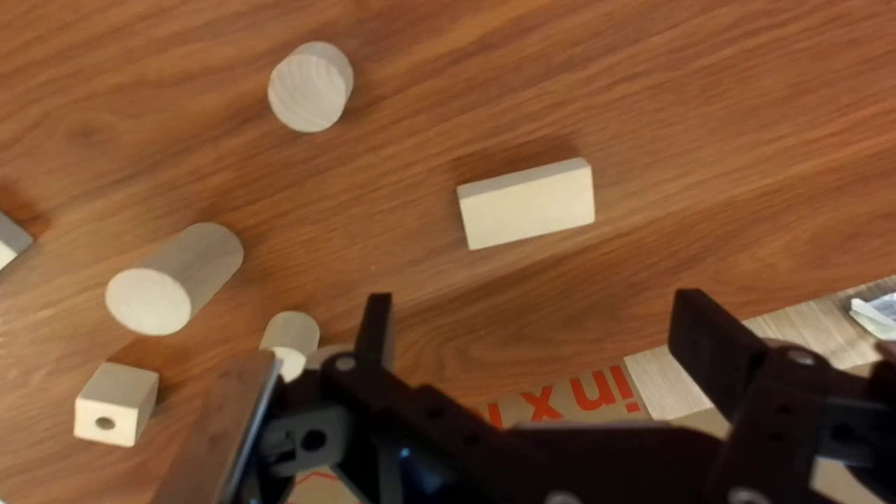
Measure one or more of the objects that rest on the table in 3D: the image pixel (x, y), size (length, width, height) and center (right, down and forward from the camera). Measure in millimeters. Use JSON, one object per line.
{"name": "wooden cylinder", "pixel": [310, 89], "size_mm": [32, 27, 32], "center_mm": [-52, -68, 205]}
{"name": "wooden cylinder", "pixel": [159, 296], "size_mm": [31, 30, 62], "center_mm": [-117, 5, 228]}
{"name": "rectangular wooden block", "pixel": [549, 198], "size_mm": [60, 31, 17], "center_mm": [36, -25, 244]}

